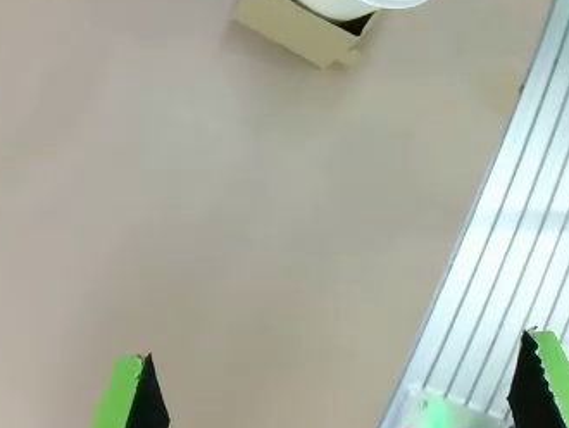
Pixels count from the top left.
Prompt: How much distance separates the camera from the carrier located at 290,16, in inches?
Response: The depth is 16.0 inches.

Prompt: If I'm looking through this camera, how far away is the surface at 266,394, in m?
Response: Depth: 0.478 meters.

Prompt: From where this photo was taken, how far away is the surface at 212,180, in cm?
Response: The surface at 212,180 sits about 46.8 centimeters away.

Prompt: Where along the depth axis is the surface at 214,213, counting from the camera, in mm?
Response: The camera is 468 millimeters from the surface at 214,213.

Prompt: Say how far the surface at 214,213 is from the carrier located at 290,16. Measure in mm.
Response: Close to 156 millimeters.

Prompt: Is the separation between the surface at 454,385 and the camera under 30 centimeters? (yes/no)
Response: no

